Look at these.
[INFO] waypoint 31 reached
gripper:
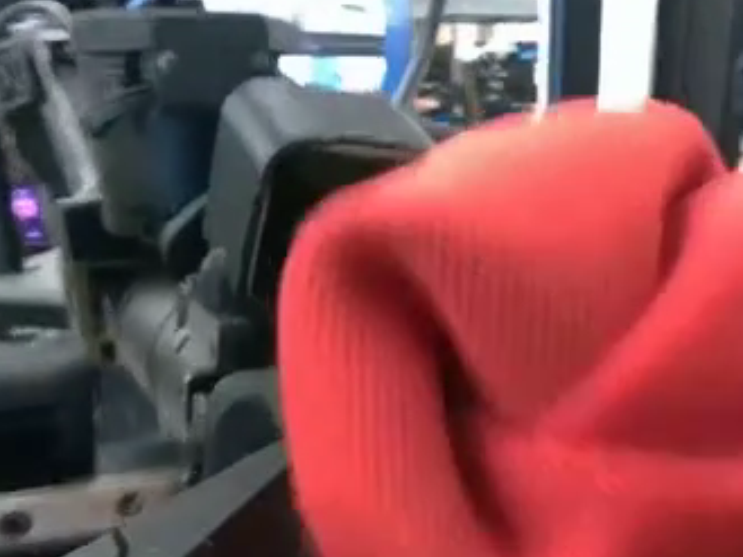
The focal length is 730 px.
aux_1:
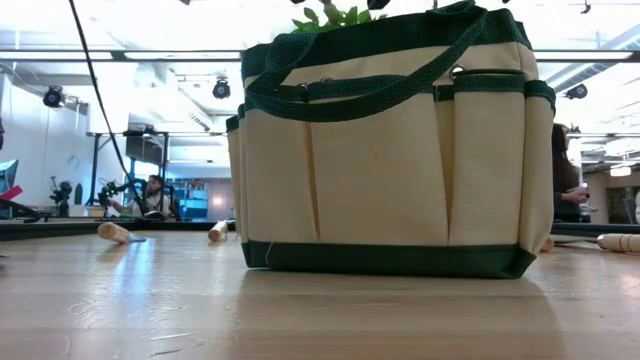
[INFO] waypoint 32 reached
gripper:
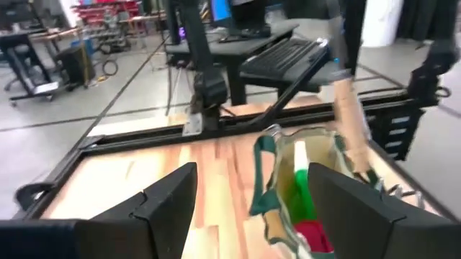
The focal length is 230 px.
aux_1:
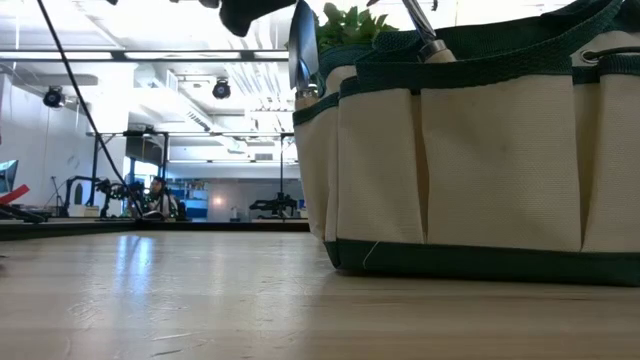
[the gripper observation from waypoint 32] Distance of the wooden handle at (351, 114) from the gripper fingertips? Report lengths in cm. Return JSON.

{"answer_cm": 12.5}

